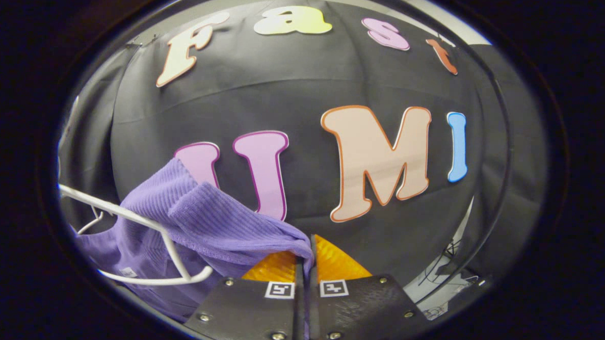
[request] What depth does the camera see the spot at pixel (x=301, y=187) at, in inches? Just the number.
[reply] 14.8
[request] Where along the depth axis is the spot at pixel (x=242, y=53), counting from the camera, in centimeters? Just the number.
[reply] 31.0
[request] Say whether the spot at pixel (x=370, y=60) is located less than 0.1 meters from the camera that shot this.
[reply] no
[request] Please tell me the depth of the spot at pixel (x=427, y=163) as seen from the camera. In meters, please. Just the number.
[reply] 0.395
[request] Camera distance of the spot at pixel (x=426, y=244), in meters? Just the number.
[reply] 0.463
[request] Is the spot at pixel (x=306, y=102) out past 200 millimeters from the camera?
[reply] yes
